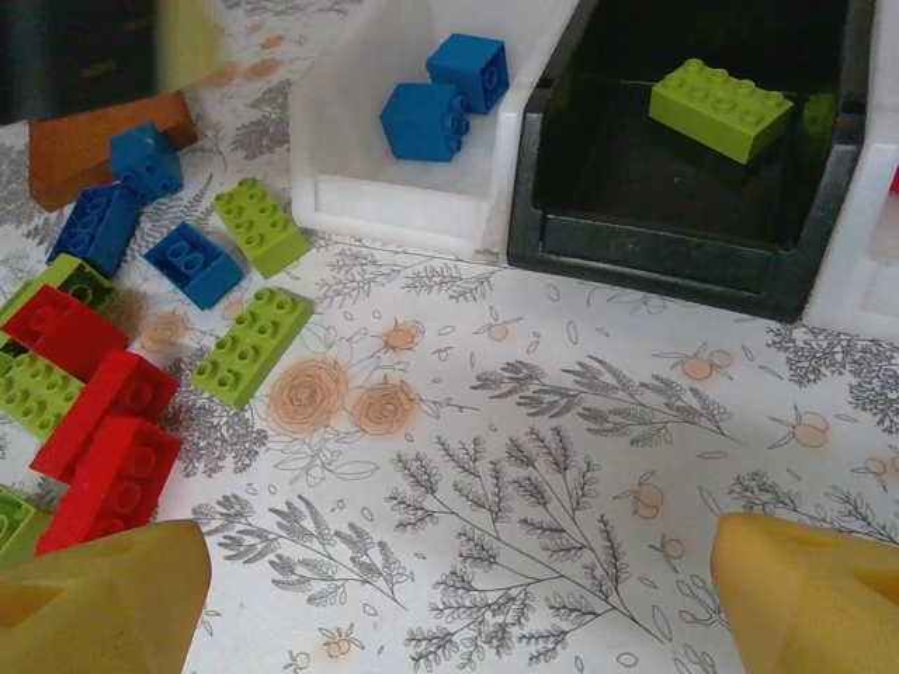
Operator: Pushing the blue brick located at (198,267) in a straight line until it touches the lime eight-stud brick located at (717,108): which way does the blue brick located at (198,267) travel in the camera's view, right or left?
Robot: Right.
Operator: If the frame stays fixed, which way must the picture move to put the lime eight-stud brick located at (717,108) in the centre, left or right?
Robot: Left.
Operator: Sharing only one half of the picture, right or left, which half would mostly show the blue brick located at (198,267)?
Robot: Left.
